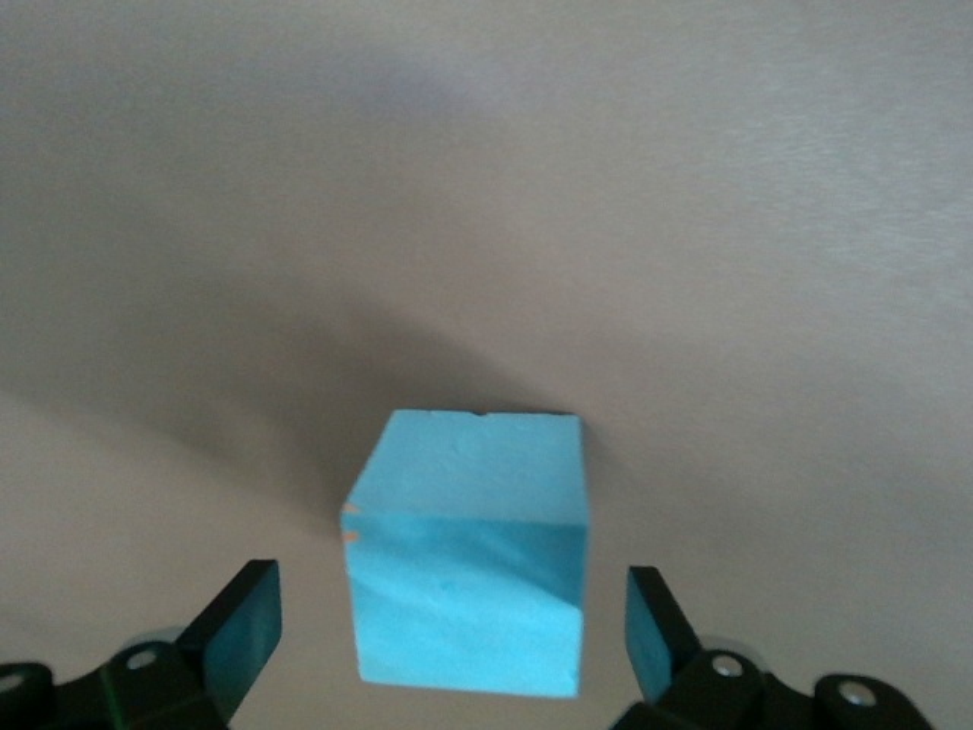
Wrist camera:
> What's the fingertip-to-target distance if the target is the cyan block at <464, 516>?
1.6 in away.
